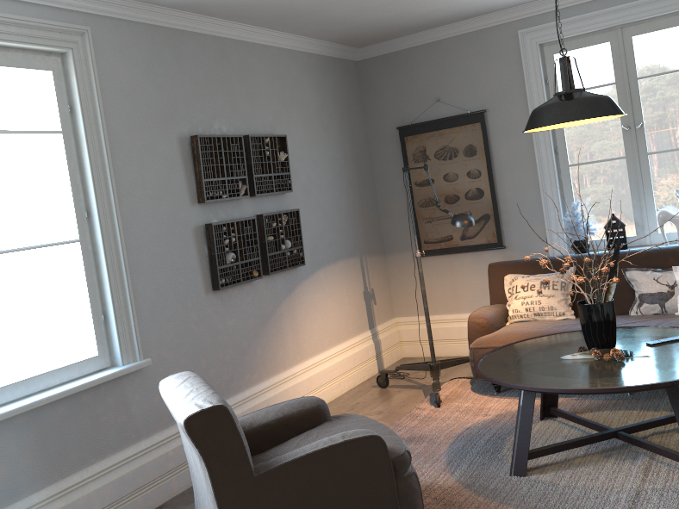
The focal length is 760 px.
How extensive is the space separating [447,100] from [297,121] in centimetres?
139

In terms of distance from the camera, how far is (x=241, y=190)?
4962 millimetres

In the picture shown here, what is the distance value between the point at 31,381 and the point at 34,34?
1670 millimetres

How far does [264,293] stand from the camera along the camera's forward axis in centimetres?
515

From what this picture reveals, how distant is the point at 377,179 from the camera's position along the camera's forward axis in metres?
6.75

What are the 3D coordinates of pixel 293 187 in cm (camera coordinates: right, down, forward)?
(-34, -49, 560)

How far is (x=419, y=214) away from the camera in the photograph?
6.56 metres

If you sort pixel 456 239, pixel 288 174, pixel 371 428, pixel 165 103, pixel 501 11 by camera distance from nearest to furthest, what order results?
pixel 371 428 < pixel 165 103 < pixel 288 174 < pixel 501 11 < pixel 456 239

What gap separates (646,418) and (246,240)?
2.57 metres

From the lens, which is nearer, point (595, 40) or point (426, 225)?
point (595, 40)

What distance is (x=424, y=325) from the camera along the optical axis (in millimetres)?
6702

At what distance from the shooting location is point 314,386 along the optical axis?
552 cm

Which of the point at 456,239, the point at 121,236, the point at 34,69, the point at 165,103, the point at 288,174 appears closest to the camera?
the point at 34,69

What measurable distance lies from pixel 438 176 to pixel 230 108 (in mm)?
2127

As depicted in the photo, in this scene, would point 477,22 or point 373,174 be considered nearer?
point 477,22

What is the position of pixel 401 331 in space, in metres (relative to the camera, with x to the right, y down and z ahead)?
(0.54, 0.68, 6.80)

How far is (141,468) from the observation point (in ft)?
13.1

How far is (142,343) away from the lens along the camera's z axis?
162 inches

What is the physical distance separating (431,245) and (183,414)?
13.3 feet

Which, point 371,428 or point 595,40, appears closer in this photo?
point 371,428

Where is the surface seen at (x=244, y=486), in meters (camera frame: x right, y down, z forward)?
(-0.35, 0.85, 2.81)

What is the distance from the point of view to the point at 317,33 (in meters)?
5.74

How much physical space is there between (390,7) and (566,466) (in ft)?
10.6
